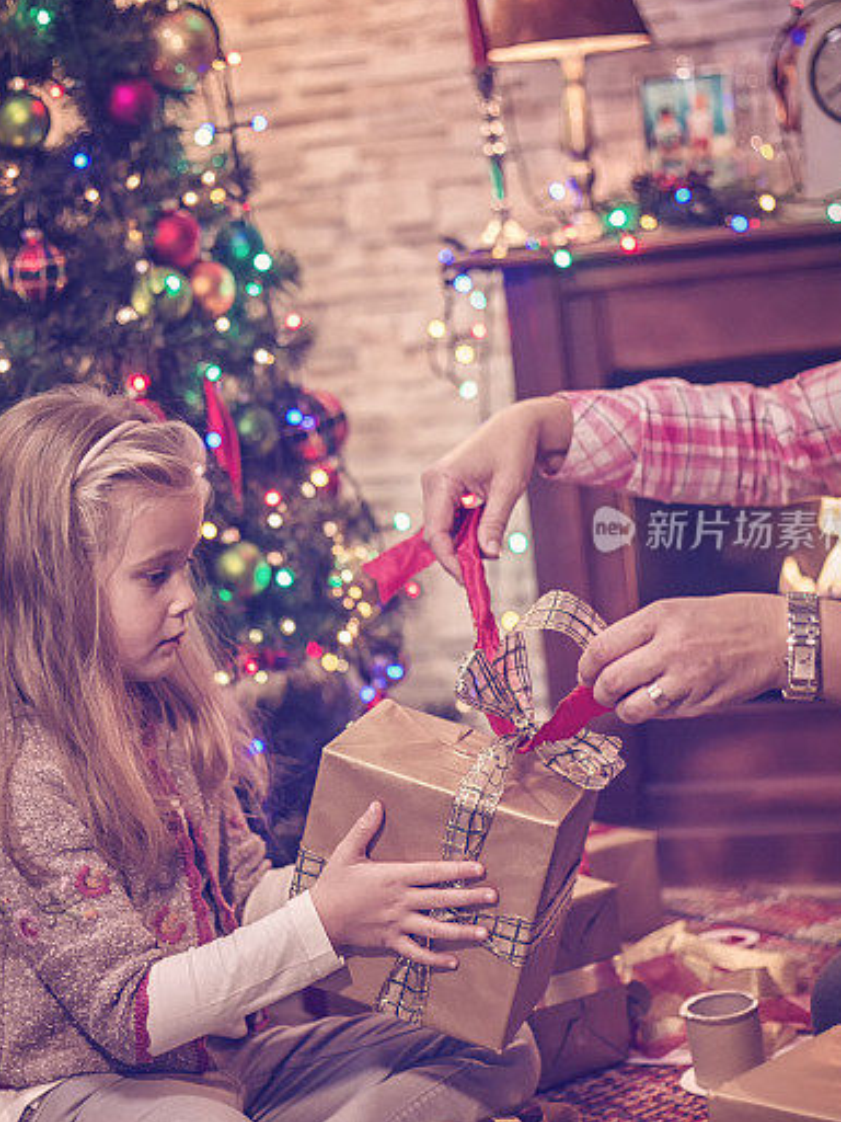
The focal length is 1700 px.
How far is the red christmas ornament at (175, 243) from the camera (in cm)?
300.2
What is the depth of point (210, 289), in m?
3.111
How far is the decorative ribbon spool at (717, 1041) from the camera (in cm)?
220.3
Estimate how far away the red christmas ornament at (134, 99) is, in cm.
298.2
